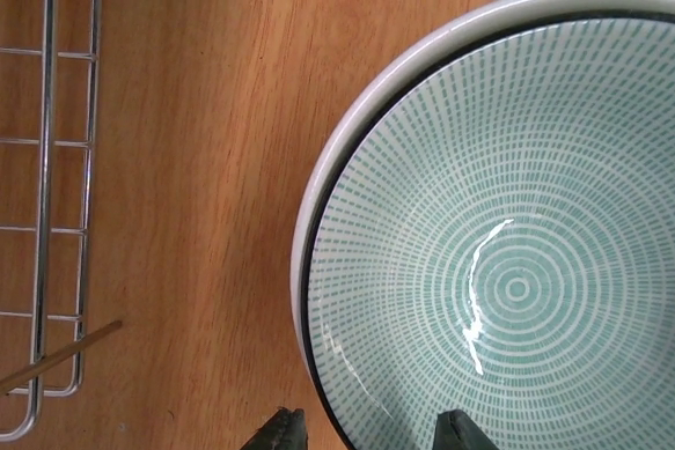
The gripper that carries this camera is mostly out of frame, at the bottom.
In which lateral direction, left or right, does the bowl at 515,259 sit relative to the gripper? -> Right.
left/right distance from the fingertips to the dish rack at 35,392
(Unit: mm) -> Left by 98 mm.
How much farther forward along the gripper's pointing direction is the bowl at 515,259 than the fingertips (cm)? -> Approximately 6.2 cm.
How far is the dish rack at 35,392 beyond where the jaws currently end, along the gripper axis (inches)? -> Approximately 1.2 in.
